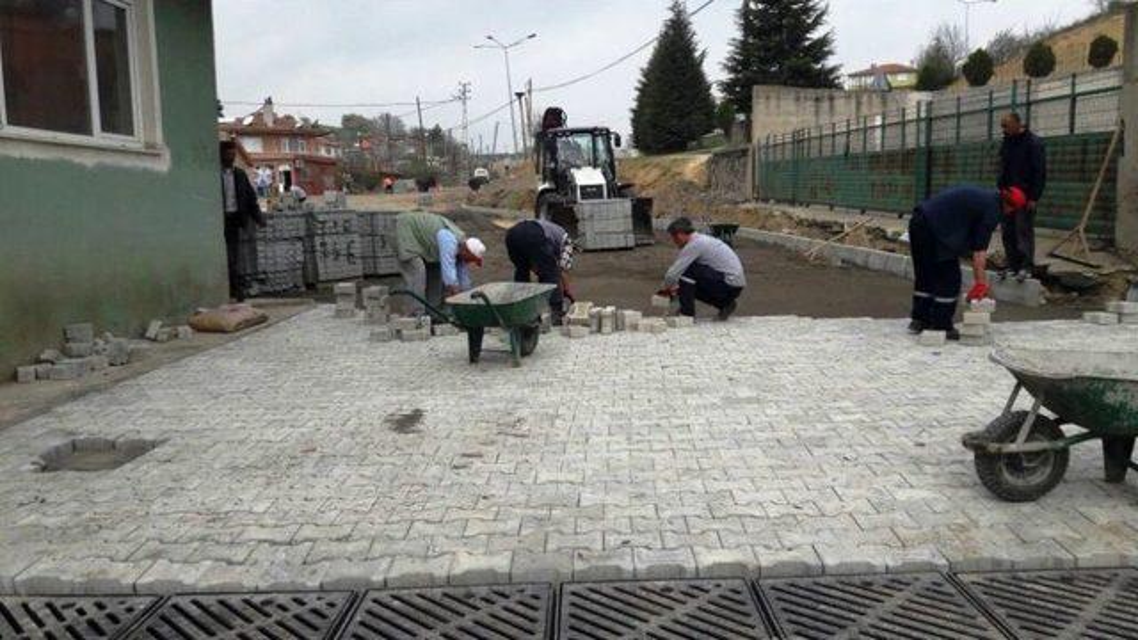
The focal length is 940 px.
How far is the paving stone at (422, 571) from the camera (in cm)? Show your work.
Edge pixels: (387, 577), (450, 571)
Actual size ≈ 24.8 cm
Apparent size = √((450 - 387)² + (577 - 571)²) = 63 px
Distance = focal length × actual size / apparent size = 940 × 24.8 / 63 = 370.0 cm
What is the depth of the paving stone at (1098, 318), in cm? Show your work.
Edge pixels: (1081, 317), (1118, 317)
Actual size ≈ 34.5 cm
Apparent size = 1118 - 1081 = 37 px
Distance = focal length × actual size / apparent size = 940 × 34.5 / 37 = 876.5 cm
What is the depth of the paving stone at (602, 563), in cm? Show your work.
Edge pixels: (574, 566), (633, 565)
Actual size ≈ 22.9 cm
Apparent size = √((633 - 574)² + (566 - 565)²) = 59 px
Distance = focal length × actual size / apparent size = 940 × 22.9 / 59 = 364.8 cm
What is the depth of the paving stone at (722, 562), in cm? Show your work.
Edge pixels: (695, 562), (758, 563)
Actual size ≈ 24.4 cm
Apparent size = √((758 - 695)² + (563 - 562)²) = 63 px
Distance = focal length × actual size / apparent size = 940 × 24.4 / 63 = 364.1 cm
